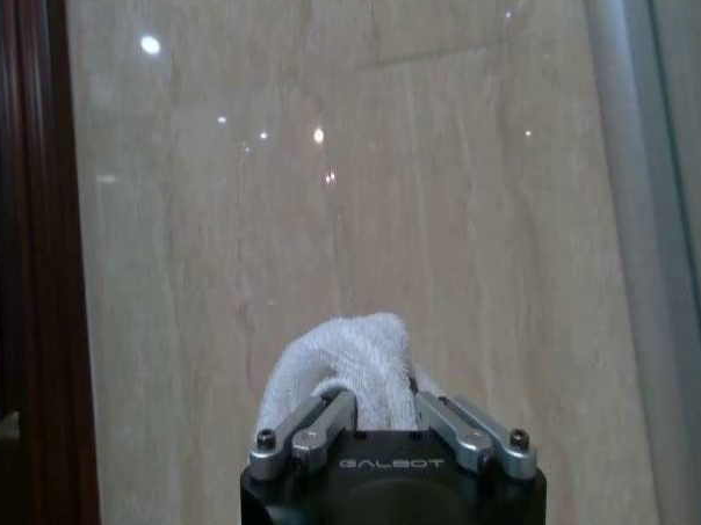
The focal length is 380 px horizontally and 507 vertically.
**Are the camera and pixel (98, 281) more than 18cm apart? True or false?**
true

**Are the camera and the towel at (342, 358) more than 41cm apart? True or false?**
false

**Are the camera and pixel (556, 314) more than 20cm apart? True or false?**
true

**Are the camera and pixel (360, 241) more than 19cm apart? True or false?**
true

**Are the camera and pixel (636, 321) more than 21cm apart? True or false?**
true

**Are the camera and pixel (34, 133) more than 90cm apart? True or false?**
false

